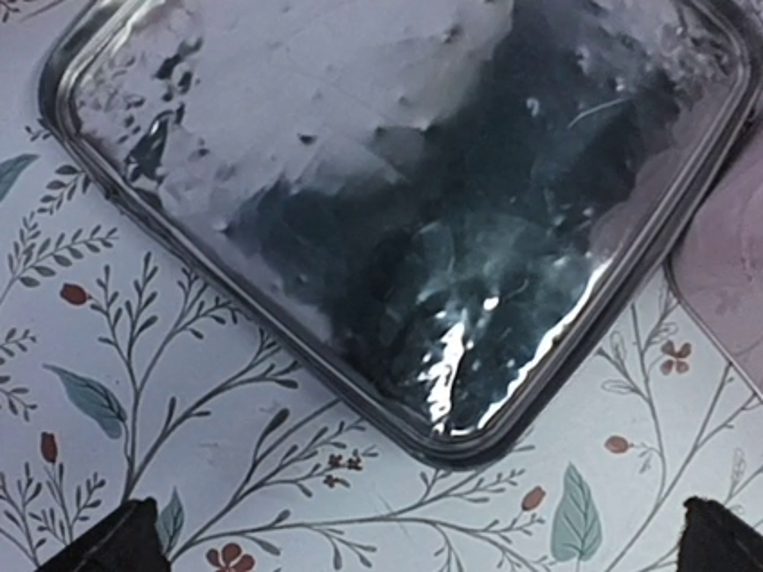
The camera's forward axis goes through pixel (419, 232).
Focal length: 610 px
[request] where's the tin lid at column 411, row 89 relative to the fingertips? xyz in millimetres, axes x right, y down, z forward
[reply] (-3, -95, 88)
